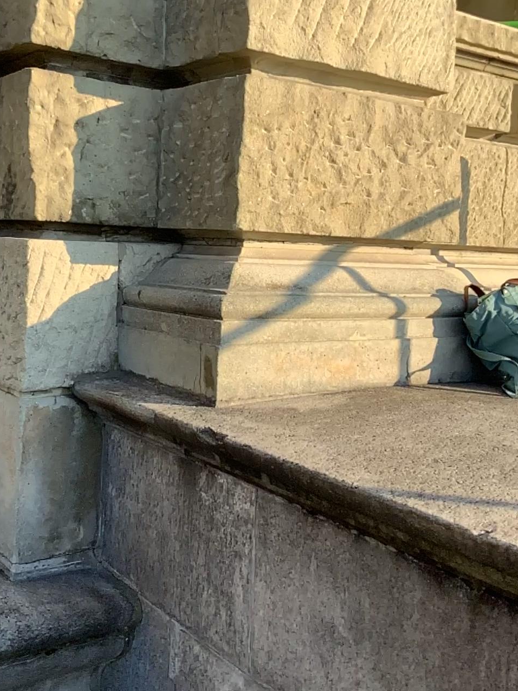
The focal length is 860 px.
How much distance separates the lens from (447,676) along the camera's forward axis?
1.66m

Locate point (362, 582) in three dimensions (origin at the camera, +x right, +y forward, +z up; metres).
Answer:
(0.21, 1.84, -0.49)

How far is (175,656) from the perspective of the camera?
2462mm

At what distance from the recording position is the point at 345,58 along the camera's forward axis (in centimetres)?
257

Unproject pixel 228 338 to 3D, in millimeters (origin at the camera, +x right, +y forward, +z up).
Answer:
(-83, 2325, 19)

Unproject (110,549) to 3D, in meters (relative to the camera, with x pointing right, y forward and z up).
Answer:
(-0.47, 2.77, -0.65)

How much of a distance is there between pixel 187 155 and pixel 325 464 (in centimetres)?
122

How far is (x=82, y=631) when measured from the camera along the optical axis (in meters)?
2.48

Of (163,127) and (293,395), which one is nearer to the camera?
(293,395)

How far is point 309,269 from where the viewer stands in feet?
8.36

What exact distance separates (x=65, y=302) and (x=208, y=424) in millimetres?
711

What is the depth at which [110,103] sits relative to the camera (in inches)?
103

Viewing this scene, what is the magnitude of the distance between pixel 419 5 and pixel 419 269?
874 mm

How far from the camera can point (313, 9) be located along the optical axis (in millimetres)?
2481

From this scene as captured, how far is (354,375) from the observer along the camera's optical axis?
8.35 ft

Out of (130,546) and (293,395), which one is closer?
(293,395)

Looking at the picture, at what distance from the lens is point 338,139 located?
2.59 metres

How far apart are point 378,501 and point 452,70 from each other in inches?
74.7

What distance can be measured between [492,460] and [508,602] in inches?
13.6

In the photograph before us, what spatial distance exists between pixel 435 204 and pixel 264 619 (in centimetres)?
152
